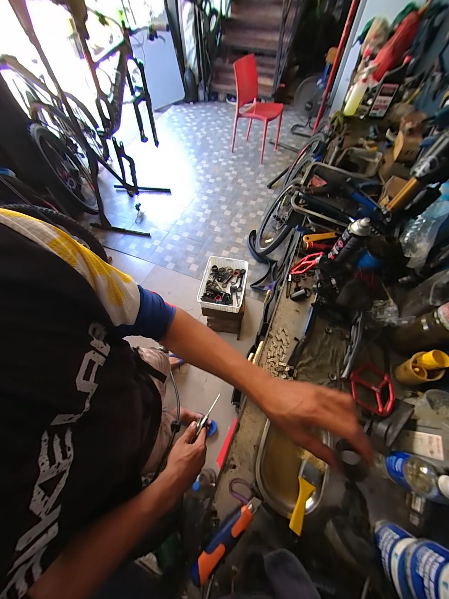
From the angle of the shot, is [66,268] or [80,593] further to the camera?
[80,593]

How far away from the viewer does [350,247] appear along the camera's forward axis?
63.9cm

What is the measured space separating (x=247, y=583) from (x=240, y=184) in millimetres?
2804

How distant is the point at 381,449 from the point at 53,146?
2.997 metres

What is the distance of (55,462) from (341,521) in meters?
0.550

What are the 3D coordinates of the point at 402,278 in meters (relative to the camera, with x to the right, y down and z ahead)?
(0.606, -0.072, 0.672)

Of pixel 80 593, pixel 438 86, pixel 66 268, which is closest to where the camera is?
pixel 66 268

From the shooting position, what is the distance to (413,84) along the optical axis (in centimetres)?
133.4

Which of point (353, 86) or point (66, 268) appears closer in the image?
point (66, 268)

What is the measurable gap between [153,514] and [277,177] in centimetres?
288.2

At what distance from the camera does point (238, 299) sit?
3.848 feet

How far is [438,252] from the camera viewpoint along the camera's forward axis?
61.9 centimetres

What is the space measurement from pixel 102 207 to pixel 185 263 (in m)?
1.101

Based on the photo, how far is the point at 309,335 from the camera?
59.6 centimetres

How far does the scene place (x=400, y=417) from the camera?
45.6cm

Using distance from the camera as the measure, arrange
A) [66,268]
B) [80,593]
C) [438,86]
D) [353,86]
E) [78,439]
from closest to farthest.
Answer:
[66,268]
[78,439]
[80,593]
[438,86]
[353,86]

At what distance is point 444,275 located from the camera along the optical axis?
1.669 ft

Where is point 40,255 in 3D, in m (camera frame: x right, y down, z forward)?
(-0.172, -0.041, 0.185)

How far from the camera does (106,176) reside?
7.420 ft

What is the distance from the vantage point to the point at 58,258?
0.647 feet

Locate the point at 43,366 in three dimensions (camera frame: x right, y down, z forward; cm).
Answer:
(-16.7, 6.2, 18.3)

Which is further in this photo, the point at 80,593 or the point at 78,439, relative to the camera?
the point at 80,593

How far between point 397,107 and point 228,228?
139.8 cm
